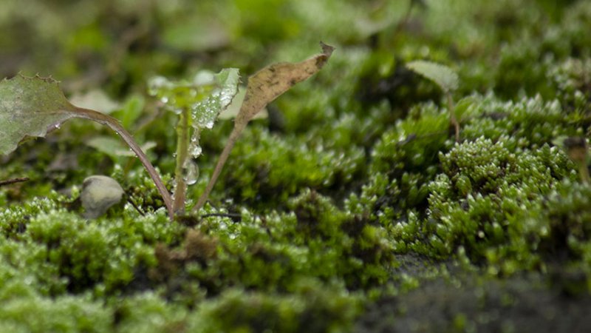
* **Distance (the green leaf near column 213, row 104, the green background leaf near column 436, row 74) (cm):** 3.5
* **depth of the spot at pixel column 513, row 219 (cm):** 9.4
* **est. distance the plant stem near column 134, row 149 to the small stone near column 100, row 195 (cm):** 0.8
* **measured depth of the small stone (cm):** 10.3
